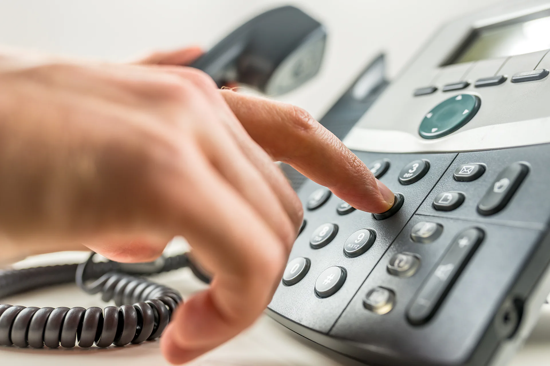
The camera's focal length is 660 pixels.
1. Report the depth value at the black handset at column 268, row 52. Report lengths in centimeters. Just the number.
53.7
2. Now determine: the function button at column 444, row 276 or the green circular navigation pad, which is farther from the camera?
green circular navigation pad
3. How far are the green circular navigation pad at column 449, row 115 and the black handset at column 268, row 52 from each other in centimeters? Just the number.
25.6
